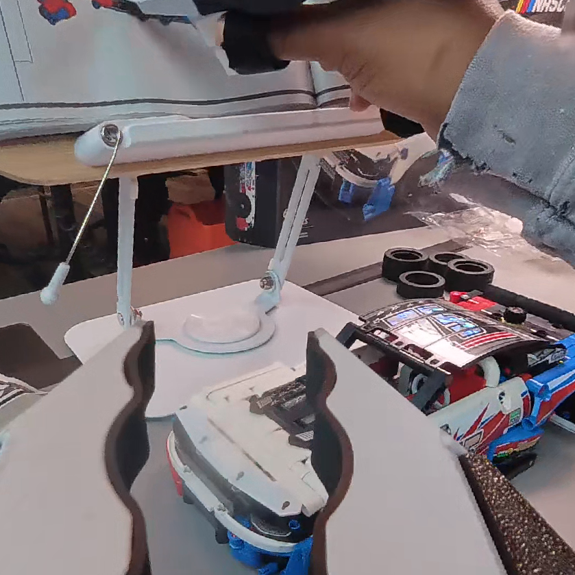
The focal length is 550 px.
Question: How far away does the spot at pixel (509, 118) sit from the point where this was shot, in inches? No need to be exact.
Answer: 10

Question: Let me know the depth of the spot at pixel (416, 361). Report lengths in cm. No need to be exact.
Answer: 29

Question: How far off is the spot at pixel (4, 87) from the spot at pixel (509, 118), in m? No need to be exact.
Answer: 0.23

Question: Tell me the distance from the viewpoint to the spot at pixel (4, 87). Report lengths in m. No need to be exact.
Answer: 0.27

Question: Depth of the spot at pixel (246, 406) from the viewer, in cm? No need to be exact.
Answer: 28

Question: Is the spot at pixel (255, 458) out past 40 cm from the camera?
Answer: Nope

